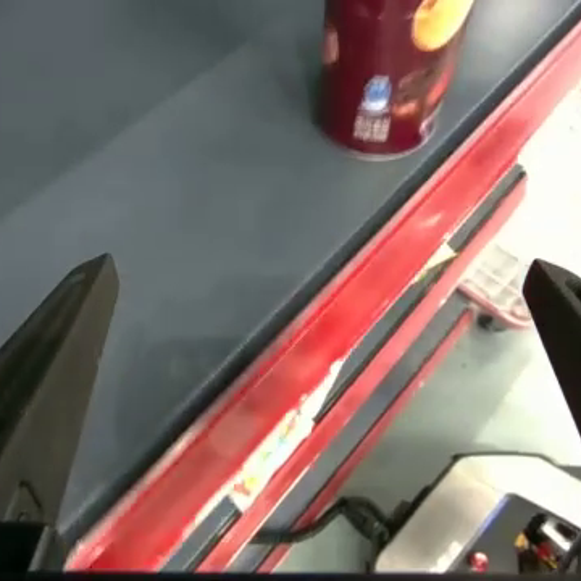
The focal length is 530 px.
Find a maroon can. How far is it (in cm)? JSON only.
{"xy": [391, 37], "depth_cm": 21.8}
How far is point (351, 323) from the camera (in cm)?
25.3
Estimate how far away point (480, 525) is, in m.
0.888
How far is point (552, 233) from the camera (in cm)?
130.1
